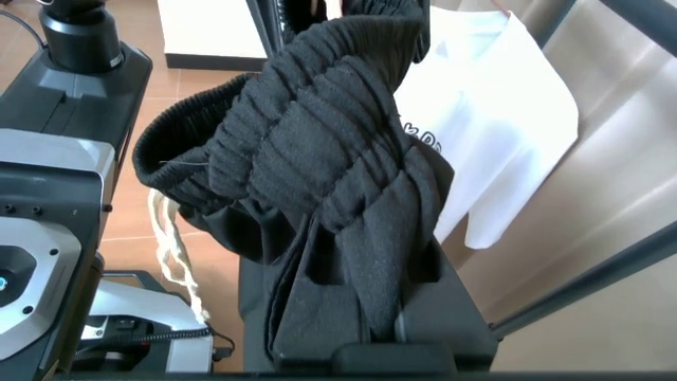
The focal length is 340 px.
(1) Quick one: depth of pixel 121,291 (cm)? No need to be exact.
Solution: 93
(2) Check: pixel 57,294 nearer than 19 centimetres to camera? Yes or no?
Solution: No
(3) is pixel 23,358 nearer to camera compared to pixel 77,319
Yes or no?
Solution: Yes
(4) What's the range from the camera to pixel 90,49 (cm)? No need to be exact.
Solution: 47
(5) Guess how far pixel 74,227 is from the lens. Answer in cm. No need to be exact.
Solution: 40
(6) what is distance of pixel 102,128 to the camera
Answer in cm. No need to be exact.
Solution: 46
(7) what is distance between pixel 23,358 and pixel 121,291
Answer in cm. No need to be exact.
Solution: 69
